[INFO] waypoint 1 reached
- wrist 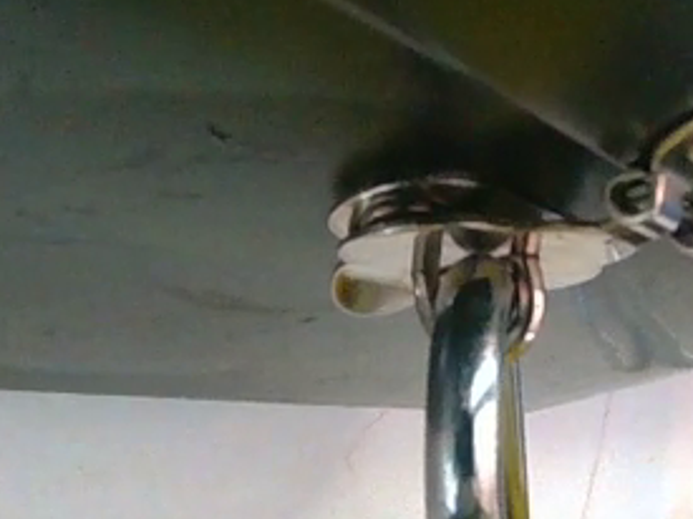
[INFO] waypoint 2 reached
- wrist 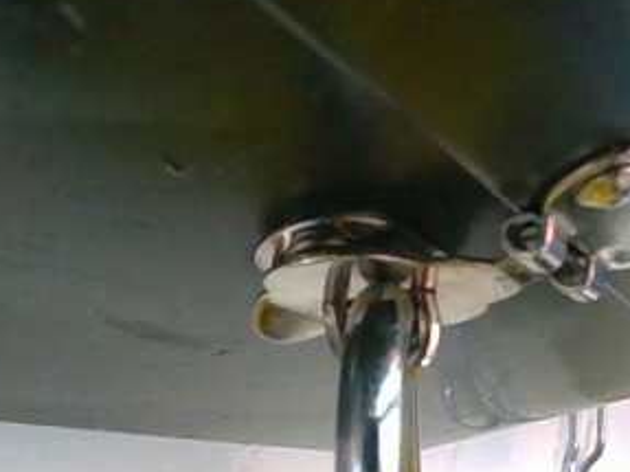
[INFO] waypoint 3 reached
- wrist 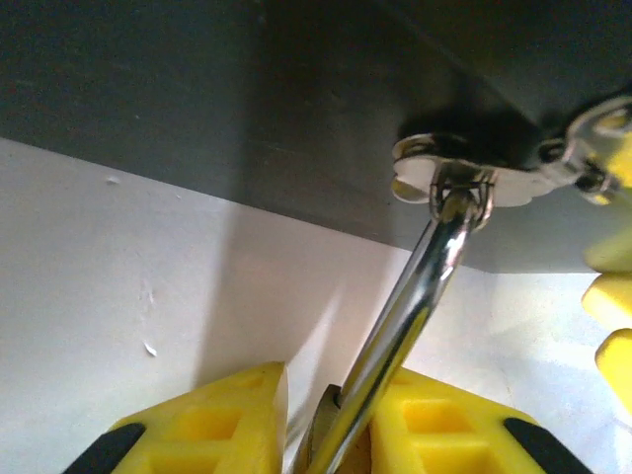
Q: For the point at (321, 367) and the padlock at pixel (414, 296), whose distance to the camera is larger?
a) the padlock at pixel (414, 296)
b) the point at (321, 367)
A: b)
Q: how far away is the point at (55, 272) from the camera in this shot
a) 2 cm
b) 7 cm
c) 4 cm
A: b)
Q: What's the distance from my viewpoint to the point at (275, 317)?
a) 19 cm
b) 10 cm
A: b)
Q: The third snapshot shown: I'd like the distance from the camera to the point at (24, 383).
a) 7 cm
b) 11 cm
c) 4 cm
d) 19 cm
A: a)
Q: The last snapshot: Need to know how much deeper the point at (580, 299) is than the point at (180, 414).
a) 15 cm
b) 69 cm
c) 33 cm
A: a)
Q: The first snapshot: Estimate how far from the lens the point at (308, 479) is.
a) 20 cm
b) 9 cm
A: a)
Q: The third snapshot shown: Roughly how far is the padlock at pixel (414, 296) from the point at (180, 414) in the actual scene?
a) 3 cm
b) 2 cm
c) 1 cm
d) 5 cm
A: d)
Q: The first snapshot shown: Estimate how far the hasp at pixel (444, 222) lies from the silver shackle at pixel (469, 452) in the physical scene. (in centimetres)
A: 2 cm
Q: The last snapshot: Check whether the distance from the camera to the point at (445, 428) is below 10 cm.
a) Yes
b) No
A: a)
